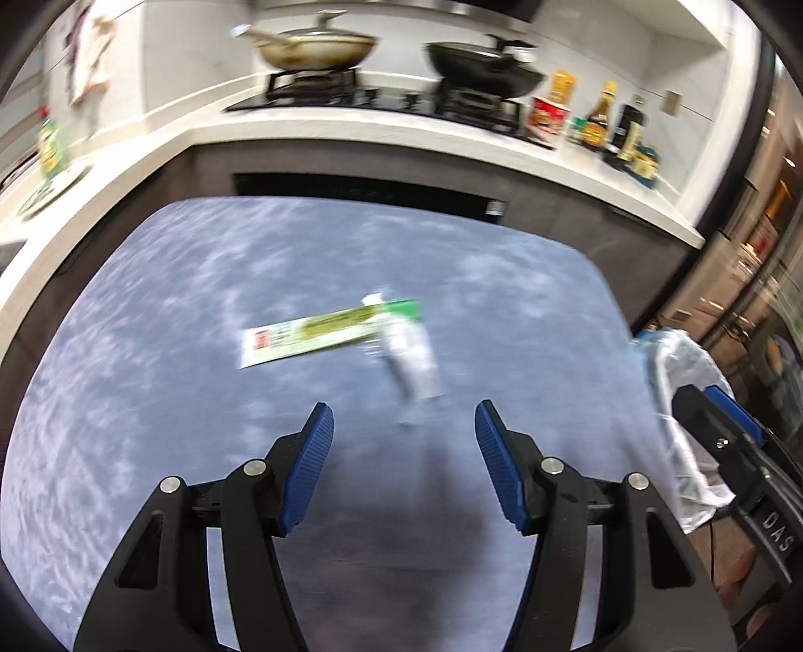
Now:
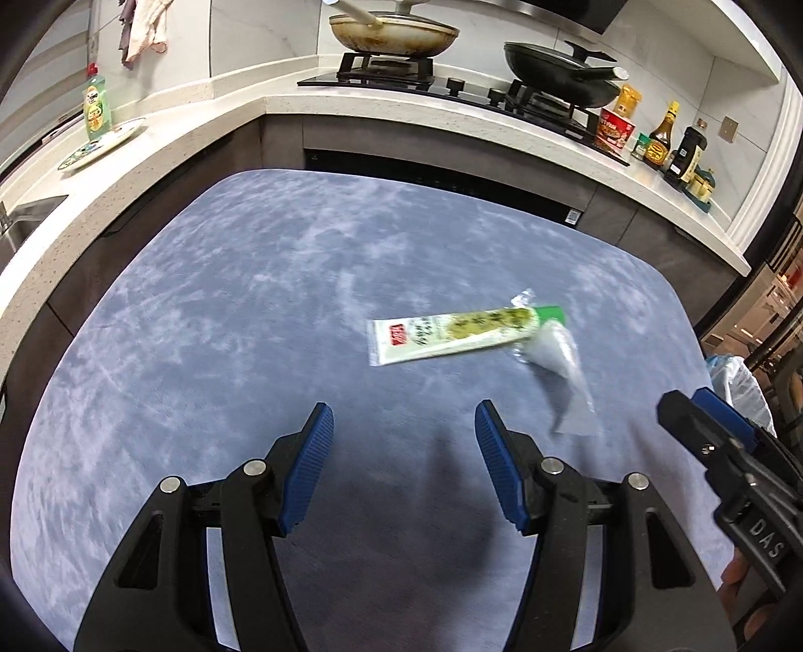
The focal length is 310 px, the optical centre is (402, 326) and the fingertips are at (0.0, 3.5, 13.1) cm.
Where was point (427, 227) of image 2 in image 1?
[311, 238]
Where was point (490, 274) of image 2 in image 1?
[364, 275]
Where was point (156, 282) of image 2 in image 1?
[96, 312]
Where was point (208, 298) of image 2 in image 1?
[131, 322]
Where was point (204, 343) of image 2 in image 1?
[126, 359]
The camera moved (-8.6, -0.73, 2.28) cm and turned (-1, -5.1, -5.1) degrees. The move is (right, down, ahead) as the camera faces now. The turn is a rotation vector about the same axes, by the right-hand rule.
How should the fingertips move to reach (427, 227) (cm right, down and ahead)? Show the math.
Same point in image 1: (311, 238)
Lens distortion: too large to triangulate
Depth: about 29.8 cm
Right of the camera: about 2.5 cm
Down from the camera: about -9.9 cm
Offset = (right, down, depth) - fingertips = (2.5, -9.9, 29.8) - (0.0, 3.5, 13.1) = (2.5, -13.4, 16.7) cm
Is that point where the fingertips would close? no
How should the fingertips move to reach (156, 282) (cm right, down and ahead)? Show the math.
Same point in image 1: (96, 312)
Lens distortion: too large to triangulate
Depth: about 22.0 cm
Right of the camera: about -23.0 cm
Down from the camera: about -4.1 cm
Offset = (right, down, depth) - fingertips = (-23.0, -4.1, 22.0) - (0.0, 3.5, 13.1) = (-23.0, -7.6, 8.9) cm
Is that point where the fingertips would close? no
